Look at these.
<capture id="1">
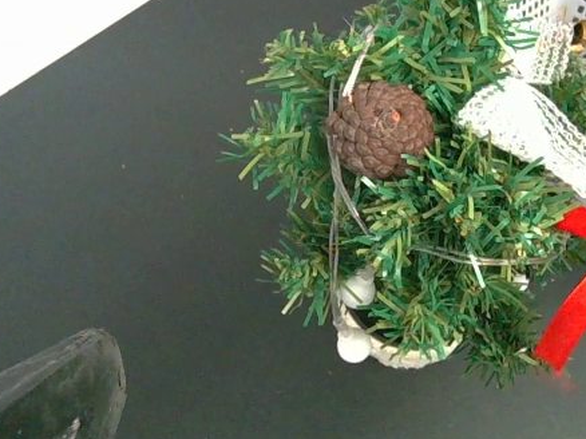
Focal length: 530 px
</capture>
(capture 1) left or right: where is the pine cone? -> Right
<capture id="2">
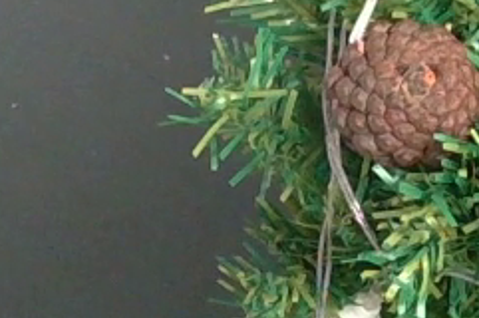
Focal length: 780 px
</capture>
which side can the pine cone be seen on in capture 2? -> Right
